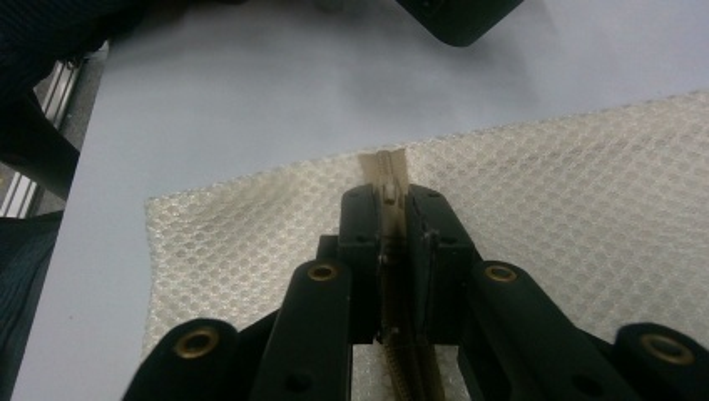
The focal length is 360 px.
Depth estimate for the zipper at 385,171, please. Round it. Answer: Approximately 11cm.
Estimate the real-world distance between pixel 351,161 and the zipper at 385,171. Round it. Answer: It comes to 2cm.
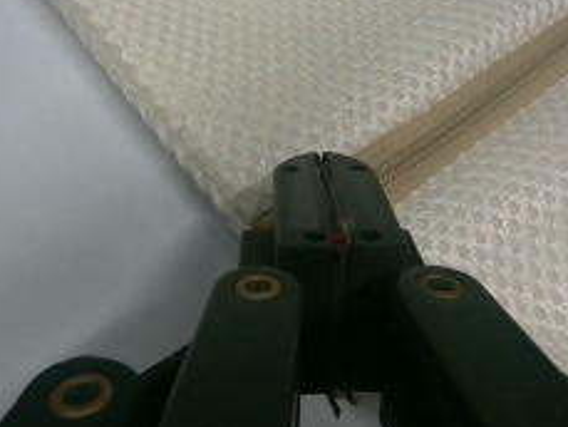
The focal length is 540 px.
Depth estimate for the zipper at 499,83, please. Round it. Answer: Approximately 13cm.
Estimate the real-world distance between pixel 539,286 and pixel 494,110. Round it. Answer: It comes to 4cm.
